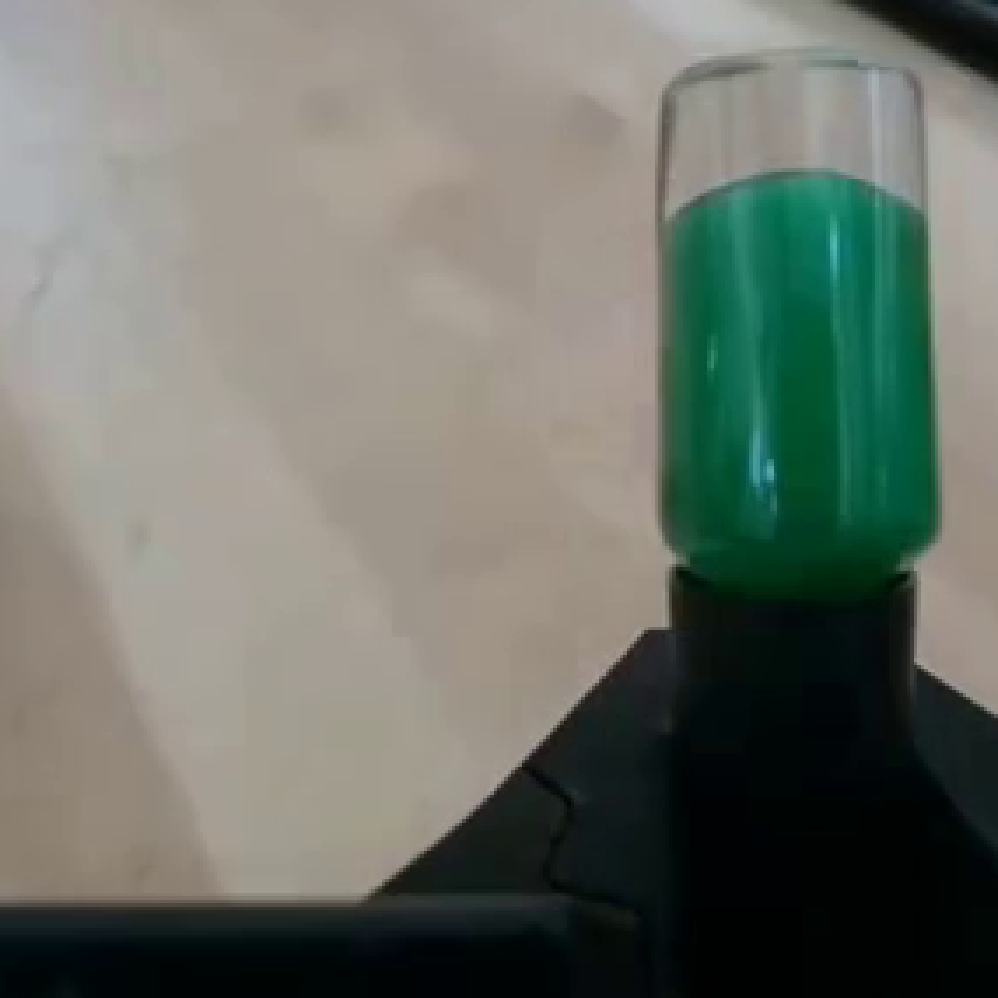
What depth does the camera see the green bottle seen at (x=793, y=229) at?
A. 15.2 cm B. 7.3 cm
B
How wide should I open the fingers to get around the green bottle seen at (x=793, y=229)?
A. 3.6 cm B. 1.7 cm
B
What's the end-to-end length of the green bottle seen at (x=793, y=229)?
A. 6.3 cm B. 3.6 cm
B
